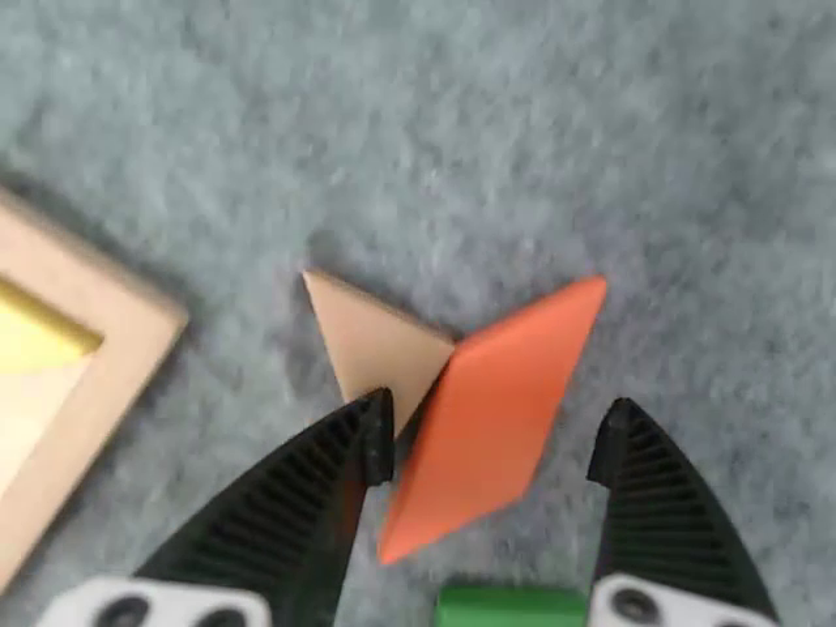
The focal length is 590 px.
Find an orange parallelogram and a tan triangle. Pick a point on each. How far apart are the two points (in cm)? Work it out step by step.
Orange parallelogram: at (490, 412), depth ≈ 12.2 cm
Tan triangle: at (366, 340), depth ≈ 11.8 cm
Offset in the image plane ≈ 2.9 cm
Depth offset = 12.2 - 11.8 = 0.4 cm
Straight-line distance = √(offset in the image plane² + depth offset²) = √(2.9² + 0.4²) = 2.9 cm
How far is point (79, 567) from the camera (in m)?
0.129
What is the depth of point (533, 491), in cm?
13.8
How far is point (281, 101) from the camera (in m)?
0.113
